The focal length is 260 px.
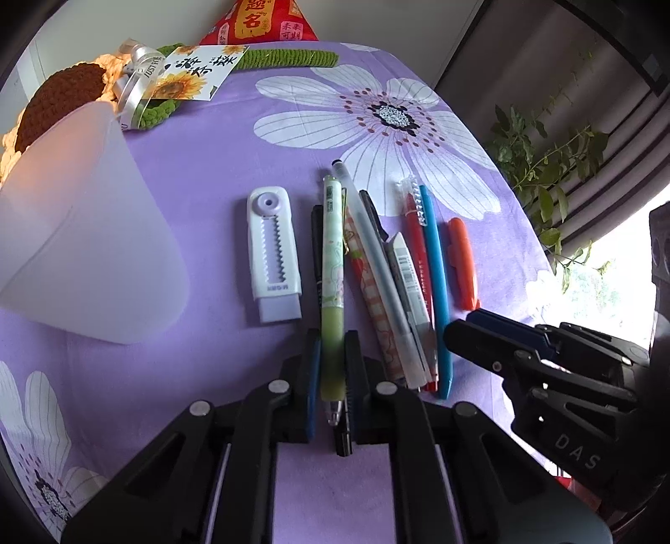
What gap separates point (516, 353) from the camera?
0.291ft

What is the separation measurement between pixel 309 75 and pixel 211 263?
23.1 cm

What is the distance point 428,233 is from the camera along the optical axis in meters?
0.157

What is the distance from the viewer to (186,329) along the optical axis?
0.376ft

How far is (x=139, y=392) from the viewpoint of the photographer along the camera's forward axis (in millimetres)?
95

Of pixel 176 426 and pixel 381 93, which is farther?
pixel 381 93

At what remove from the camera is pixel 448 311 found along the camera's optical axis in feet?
0.458

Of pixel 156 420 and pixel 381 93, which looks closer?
pixel 156 420

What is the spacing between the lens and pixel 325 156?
0.575 ft

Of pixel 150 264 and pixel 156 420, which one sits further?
pixel 150 264

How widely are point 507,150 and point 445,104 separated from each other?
0.697 ft

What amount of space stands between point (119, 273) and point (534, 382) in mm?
210

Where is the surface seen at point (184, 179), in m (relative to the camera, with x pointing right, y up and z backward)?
(-0.103, 0.064, -0.144)

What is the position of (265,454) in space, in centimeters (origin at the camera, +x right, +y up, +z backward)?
(-1.8, -4.7, -5.2)

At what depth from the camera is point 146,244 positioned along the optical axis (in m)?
0.123

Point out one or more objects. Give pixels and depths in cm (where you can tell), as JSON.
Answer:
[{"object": "black pen", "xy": [318, 234], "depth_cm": 14.0}, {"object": "red pouch", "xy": [260, 18]}, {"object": "white correction tape", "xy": [274, 255], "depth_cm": 12.5}, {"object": "green pen", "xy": [332, 268], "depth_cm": 12.4}, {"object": "frosted plastic cup", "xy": [79, 234]}, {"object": "purple flowered cloth", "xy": [218, 176], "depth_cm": 15.1}]

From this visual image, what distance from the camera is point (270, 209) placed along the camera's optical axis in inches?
5.15

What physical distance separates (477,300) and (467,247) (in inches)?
1.48
